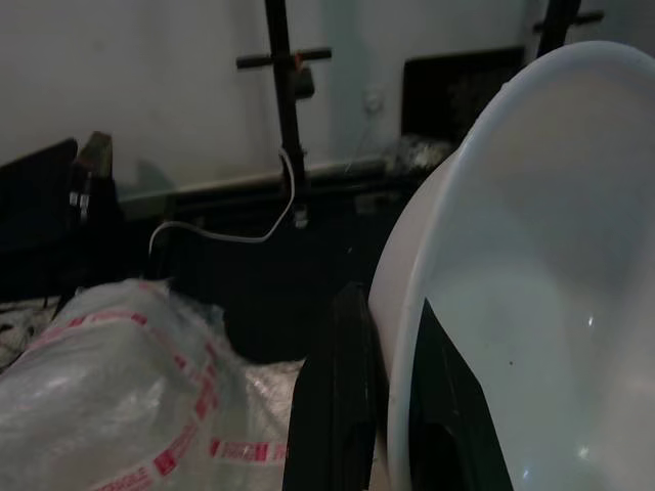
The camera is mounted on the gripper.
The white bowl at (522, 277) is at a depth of 137 mm.
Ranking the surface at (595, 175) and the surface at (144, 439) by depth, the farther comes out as the surface at (144, 439).
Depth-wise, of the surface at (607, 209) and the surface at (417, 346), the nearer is the surface at (417, 346).
